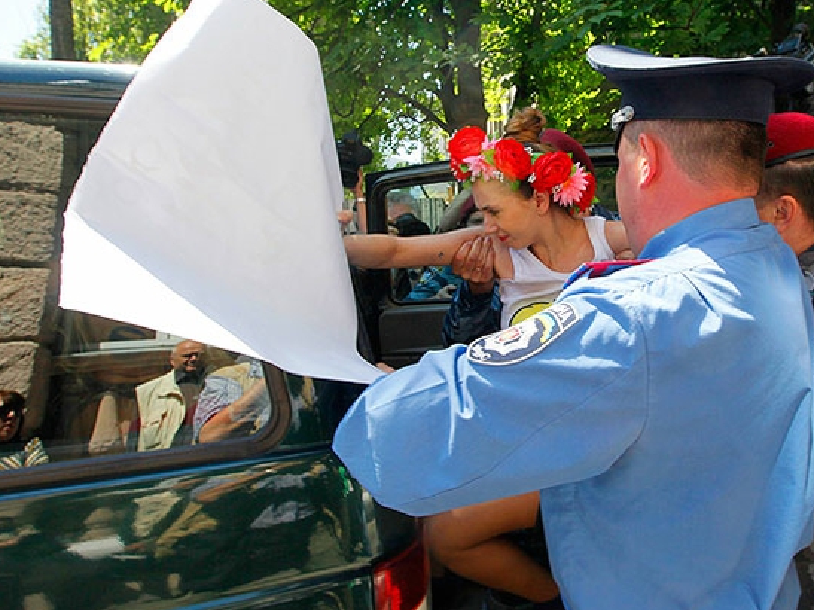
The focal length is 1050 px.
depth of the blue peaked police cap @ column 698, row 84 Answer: 1349 millimeters.
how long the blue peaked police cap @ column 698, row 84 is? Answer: 274 millimeters.
